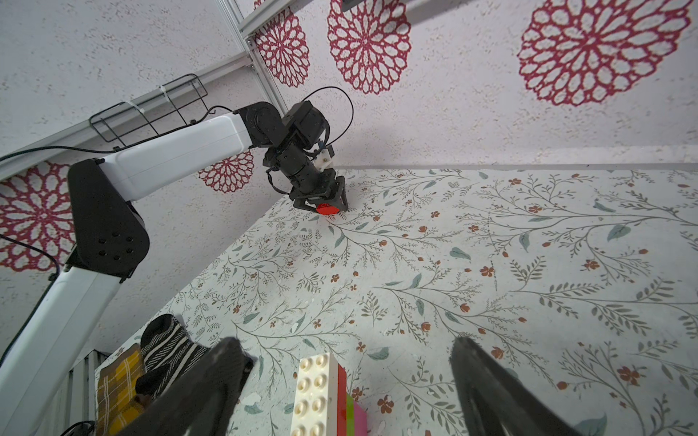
What's the depth to point (59, 393), in cm? Roughly is fine. Number only.
50
What distance separates point (184, 328) from point (529, 92), in cm? Roughly is fine. Number only.
77
Does point (529, 92) or point (222, 192) sit farther from the camera?
point (222, 192)
